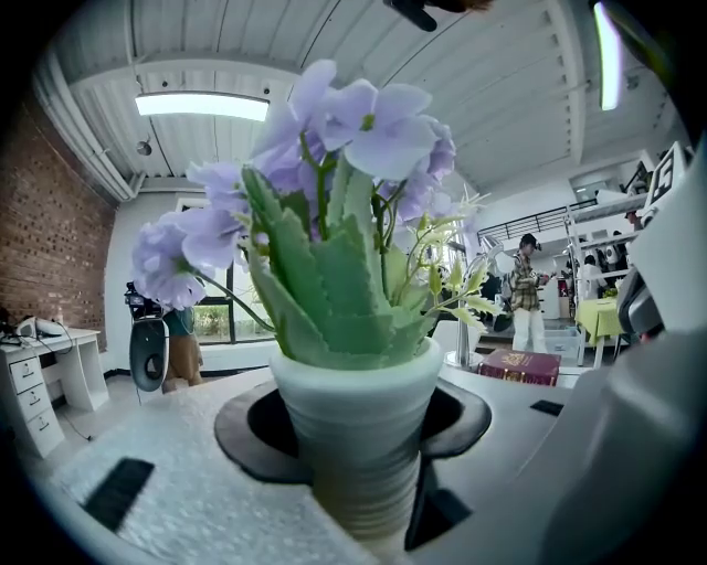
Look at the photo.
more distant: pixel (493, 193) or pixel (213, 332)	Pixel (493, 193)
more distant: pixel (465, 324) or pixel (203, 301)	Pixel (203, 301)
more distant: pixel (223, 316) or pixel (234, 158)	Pixel (223, 316)
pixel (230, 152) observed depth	1.5 m
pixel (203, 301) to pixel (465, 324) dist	3.0 m
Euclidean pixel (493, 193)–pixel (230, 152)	4.5 m
